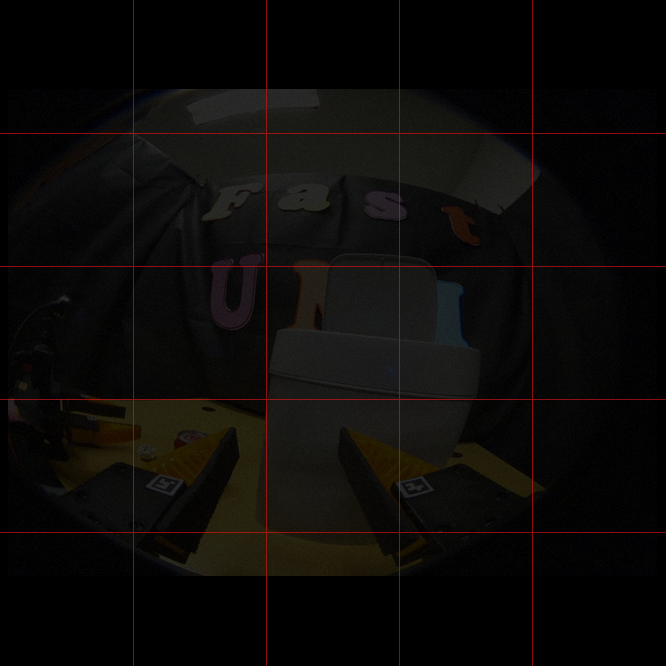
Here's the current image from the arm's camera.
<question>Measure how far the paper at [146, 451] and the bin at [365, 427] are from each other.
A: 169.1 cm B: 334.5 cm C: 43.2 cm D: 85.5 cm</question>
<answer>C</answer>
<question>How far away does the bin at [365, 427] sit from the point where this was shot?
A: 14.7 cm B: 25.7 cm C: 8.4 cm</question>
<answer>A</answer>
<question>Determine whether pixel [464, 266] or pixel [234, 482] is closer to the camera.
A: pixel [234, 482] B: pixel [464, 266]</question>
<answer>A</answer>
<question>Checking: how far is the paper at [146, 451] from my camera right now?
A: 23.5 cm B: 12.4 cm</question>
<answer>A</answer>
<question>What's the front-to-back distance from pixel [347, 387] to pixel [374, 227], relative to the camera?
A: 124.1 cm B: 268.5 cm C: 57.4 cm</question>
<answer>C</answer>
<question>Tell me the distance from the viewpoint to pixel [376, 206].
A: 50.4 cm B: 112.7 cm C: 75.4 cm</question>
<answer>C</answer>
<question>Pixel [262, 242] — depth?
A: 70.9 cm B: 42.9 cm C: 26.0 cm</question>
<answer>A</answer>
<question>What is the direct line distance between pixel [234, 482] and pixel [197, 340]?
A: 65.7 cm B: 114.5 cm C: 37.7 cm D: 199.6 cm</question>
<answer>A</answer>
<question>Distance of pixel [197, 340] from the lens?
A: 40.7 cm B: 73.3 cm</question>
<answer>B</answer>
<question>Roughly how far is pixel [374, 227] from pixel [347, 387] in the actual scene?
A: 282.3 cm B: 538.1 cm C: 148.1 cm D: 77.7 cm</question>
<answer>D</answer>
